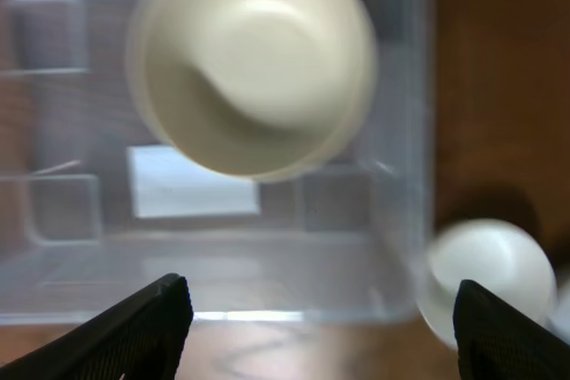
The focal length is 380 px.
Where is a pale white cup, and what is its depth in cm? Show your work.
Position in the image: (483, 252)
Edge pixels: (419, 296), (548, 260)
Apparent size = √((548 - 419)² + (296 - 260)²) = 134 px
Physical size ≈ 12.9 cm
Depth = focal length · physical size / apparent size = 380 · 12.9 / 134 = 36.6 cm
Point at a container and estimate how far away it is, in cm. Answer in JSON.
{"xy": [87, 214], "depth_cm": 37.9}
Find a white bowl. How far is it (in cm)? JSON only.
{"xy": [252, 58], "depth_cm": 32.1}
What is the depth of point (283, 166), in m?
0.276
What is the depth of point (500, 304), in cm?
7.6
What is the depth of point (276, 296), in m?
0.385
